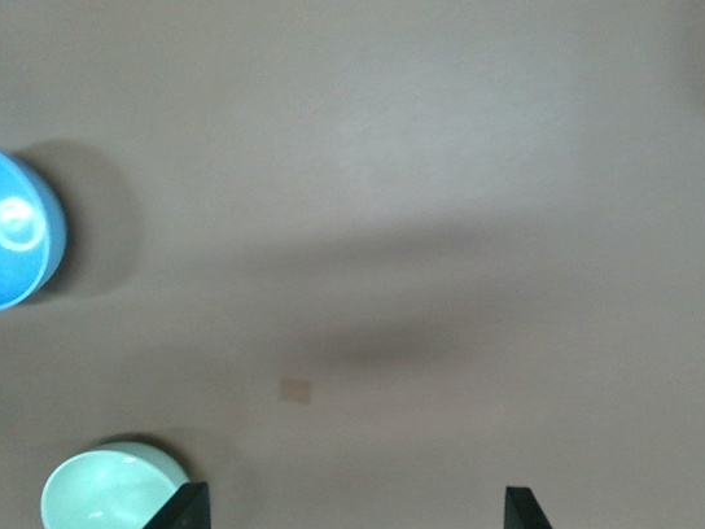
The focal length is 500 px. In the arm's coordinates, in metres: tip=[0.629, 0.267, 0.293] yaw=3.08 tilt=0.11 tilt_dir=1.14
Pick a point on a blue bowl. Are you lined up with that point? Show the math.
Blue bowl: pixel (21, 221)
Spot straight below the gripper: (392, 308)
Gap right in the image ~ -0.321 m
Gap up in the image ~ 0.082 m
Image right, in the arm's axes = (cos(yaw), sin(yaw)) = (cos(3.08), sin(3.08)) = (-0.998, 0.062)
Image up, in the arm's axes = (-sin(yaw), cos(yaw)) = (-0.062, -0.998)
Move = gap right * image right + gap up * image up = -0.321 * (-0.998, 0.062) + 0.082 * (-0.062, -0.998) = (0.315, -0.102) m
Target = tip + move = (0.629, 0.267) + (0.315, -0.102) = (0.944, 0.165) m
Length of the move = sqrt(0.315**2 + (-0.102)**2) = 0.331 m
Lined up (within 0.02 m)? 0.331 >= 0.02, so no
